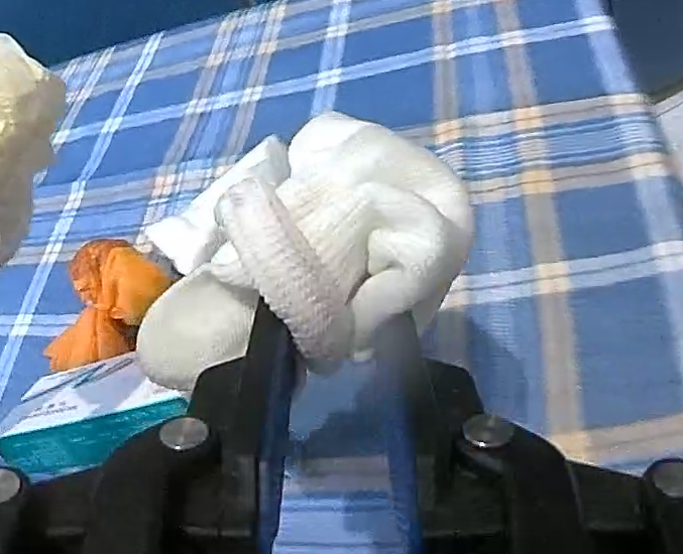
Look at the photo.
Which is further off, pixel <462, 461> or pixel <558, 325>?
pixel <558, 325>

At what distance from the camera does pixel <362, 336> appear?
11.3 cm

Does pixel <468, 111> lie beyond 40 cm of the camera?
no

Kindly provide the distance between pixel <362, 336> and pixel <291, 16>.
33.1 cm

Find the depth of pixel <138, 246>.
29.9 cm

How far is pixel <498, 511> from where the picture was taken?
7.5 cm

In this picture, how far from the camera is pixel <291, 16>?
38.5 cm

